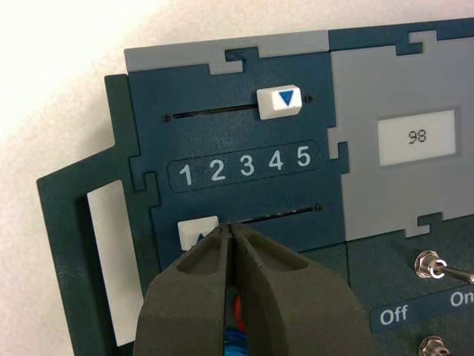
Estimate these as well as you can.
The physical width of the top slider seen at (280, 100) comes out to 1.9 cm.
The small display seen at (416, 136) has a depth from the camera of 17.1 cm.
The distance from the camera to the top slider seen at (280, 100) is 13.9 cm.
